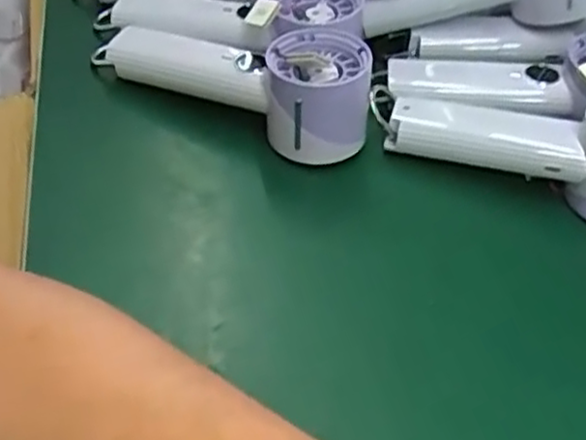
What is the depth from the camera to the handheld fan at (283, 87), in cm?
46.3
